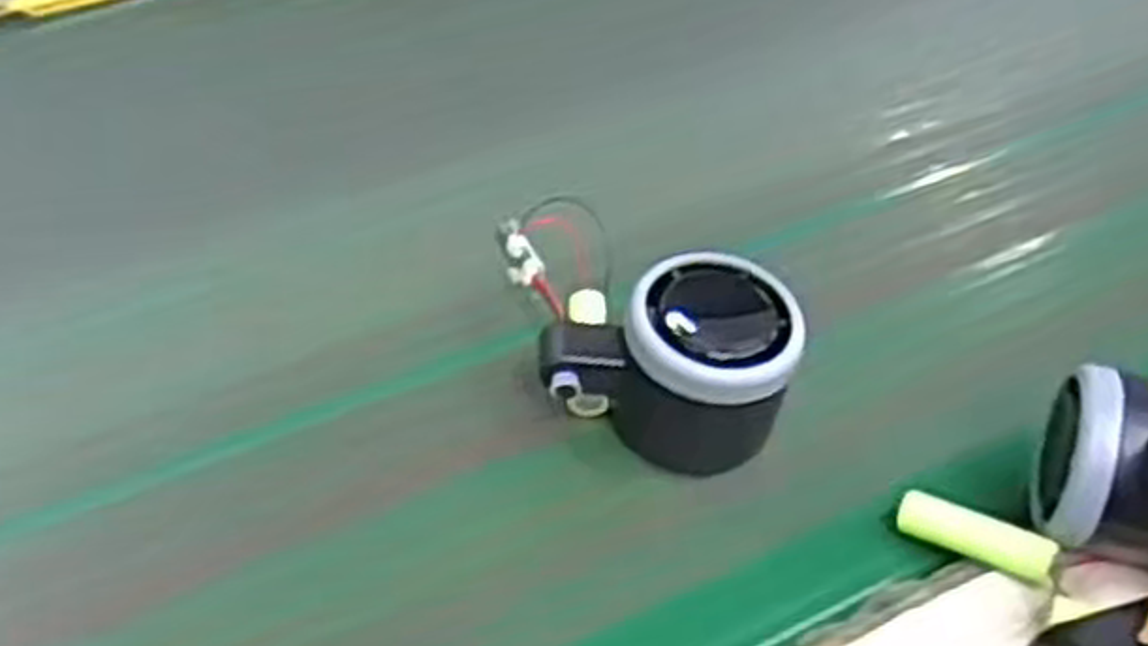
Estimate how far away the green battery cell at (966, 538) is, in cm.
45.1
